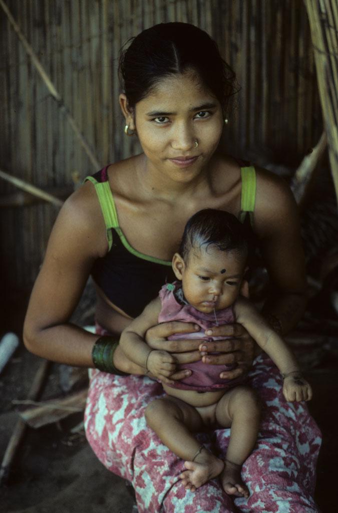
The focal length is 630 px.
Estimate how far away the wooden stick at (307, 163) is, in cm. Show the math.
Edge pixels: (324, 130), (294, 197)
Physical size ≈ 38.5 cm
Apparent size = √((324 - 294)² + (197 - 130)²) = 73 px
Distance from the camera = focal length · physical size / apparent size = 630 · 38.5 / 73 = 332.3 cm
